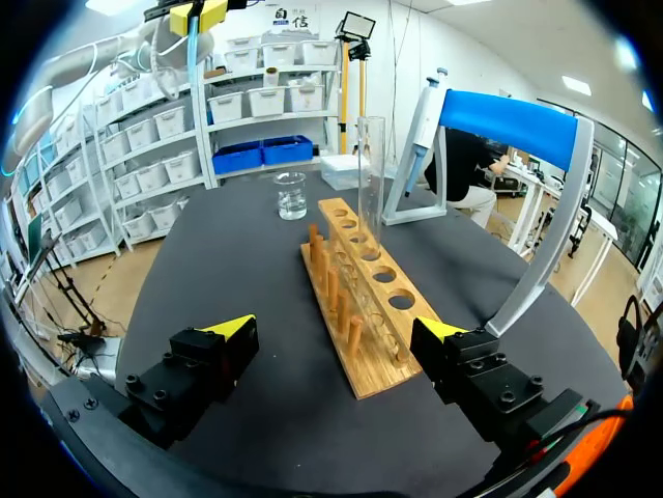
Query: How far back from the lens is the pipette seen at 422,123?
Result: 27.9 centimetres
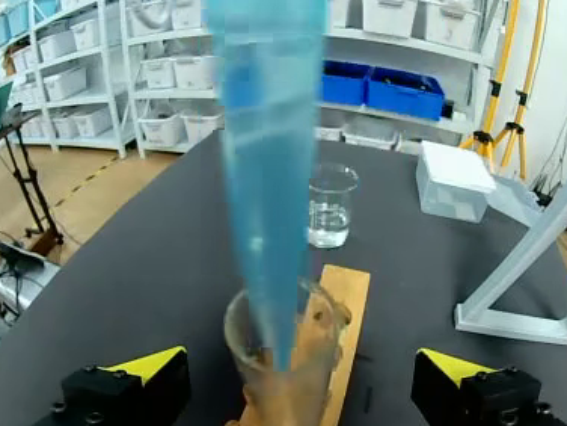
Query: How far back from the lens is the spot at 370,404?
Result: 21.8 centimetres
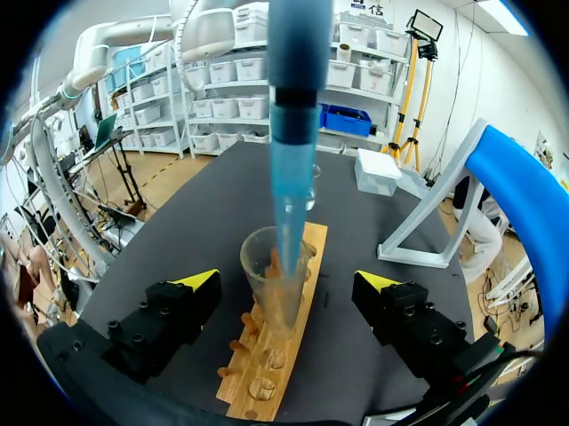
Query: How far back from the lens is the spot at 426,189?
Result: 40.9 centimetres
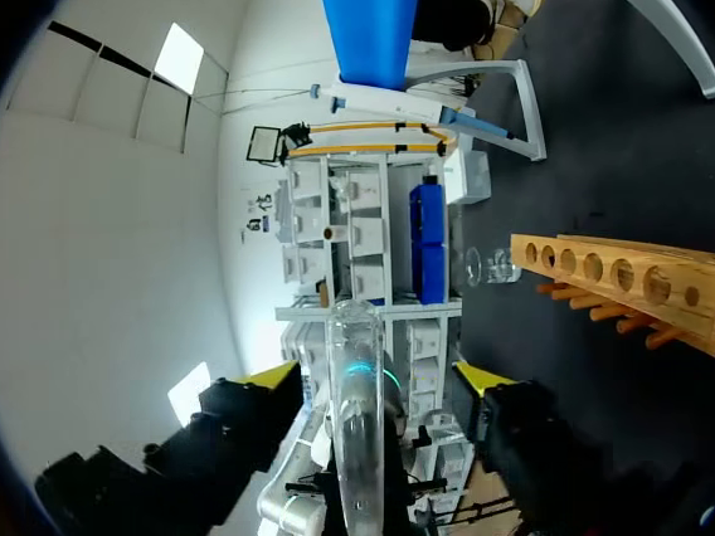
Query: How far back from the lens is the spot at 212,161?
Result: 228.6 centimetres
